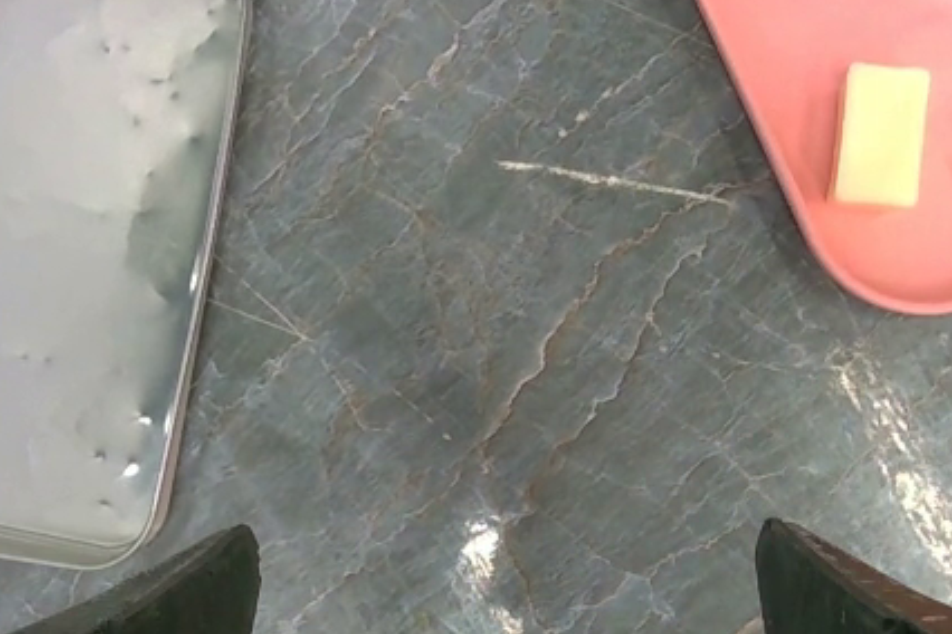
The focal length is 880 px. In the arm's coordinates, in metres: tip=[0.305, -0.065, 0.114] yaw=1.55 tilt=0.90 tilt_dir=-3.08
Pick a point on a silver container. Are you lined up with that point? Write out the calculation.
Silver container: at (14, 70)
Where the gripper would land if lowered straight down: (544, 507)
Offset right in the picture ≈ -0.157 m
Offset up in the picture ≈ 0.130 m
Picture right, in the arm's axes = (cos(yaw), sin(yaw)) = (cos(1.55), sin(1.55)) = (0.021, 1.000)
Picture up, in the arm's axes = (-sin(yaw), cos(yaw)) = (-1.000, 0.021)
Move = offset right × picture right + offset up × picture up = -0.157 × (0.021, 1.000) + 0.130 × (-1.000, 0.021) = (-0.133, -0.154) m
New position = tip + move = (0.305, -0.065) + (-0.133, -0.154) = (0.172, -0.219) m
Distance to move = √((-0.133)² + (-0.154)²) = 0.203 m
Lined up (within 0.02 m)? 0.203 ≥ 0.02, so no
